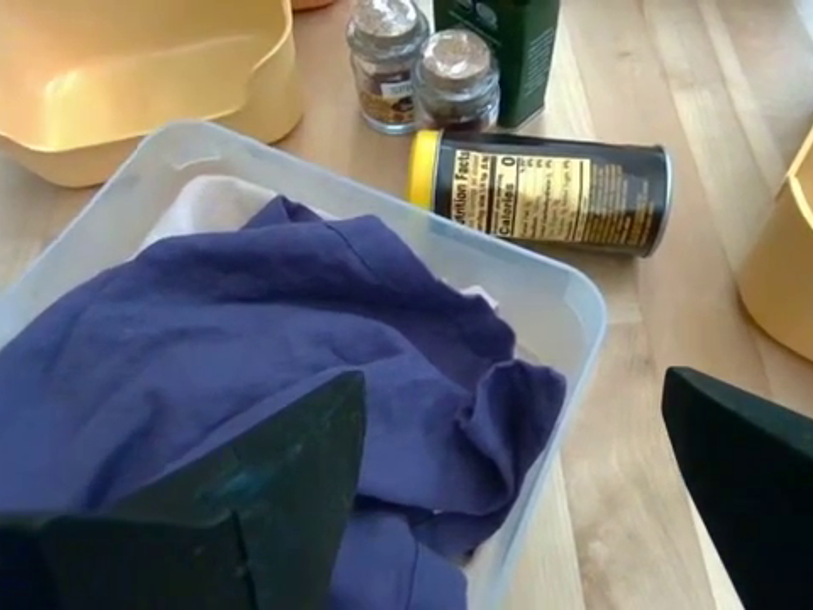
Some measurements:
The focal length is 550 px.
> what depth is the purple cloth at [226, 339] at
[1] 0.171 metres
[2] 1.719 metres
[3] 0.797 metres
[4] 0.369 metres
[1]
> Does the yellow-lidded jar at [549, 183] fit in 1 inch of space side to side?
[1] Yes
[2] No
[2]
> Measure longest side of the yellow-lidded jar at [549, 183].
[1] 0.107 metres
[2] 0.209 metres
[1]
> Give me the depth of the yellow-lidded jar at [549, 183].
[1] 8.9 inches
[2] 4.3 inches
[1]
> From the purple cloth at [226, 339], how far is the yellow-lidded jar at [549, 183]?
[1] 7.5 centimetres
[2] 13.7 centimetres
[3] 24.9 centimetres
[2]
